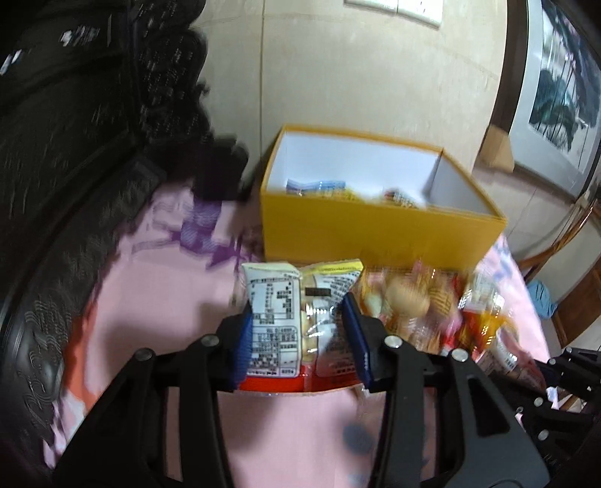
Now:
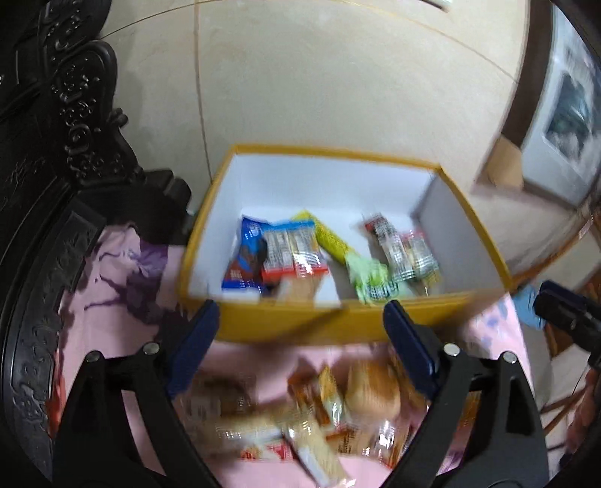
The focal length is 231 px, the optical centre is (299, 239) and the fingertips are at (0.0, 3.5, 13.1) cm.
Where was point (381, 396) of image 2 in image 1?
[412, 288]
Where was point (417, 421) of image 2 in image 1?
[444, 329]
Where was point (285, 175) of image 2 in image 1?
[323, 151]
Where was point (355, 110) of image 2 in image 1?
[376, 103]
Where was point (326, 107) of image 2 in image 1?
[354, 100]
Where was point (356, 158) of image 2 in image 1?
[377, 141]
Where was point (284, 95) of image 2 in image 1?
[324, 90]
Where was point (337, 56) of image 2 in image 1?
[361, 62]
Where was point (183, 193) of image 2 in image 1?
[243, 156]
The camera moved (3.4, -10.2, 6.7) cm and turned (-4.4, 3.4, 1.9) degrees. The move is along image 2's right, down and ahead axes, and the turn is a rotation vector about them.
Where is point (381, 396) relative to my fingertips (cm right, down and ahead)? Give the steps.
In image 1: (412, 288)
Lens distortion: too large to triangulate
Depth ≈ 15.0 cm
Right of the camera ≈ 6.7 cm
Down from the camera ≈ 13.0 cm
Offset = (right, down, depth) - fingertips = (6.7, 13.0, 15.0) - (0.0, 3.5, 13.1) = (6.7, 9.5, 1.9) cm
If I closed now, would that point be between the fingertips? no
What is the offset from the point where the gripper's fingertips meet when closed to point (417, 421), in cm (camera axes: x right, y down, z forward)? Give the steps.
In image 1: (444, 329)
Lens distortion: too large to triangulate
Depth ≈ 15.1 cm
Right of the camera ≈ 11.5 cm
Down from the camera ≈ 17.9 cm
Offset = (right, down, depth) - fingertips = (11.5, 17.9, 15.1) - (0.0, 3.5, 13.1) = (11.5, 14.4, 2.0) cm
If I closed now, would that point be between the fingertips? no
